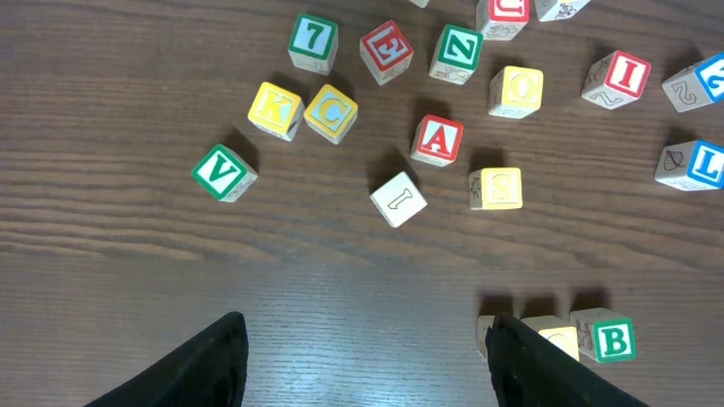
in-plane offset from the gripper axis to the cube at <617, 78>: 19.0 cm right, then 3.6 cm up
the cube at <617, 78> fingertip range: 29.1 cm
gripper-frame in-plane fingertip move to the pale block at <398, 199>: 2.5 cm right, then 4.2 cm down
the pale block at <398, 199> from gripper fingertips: 17.5 cm
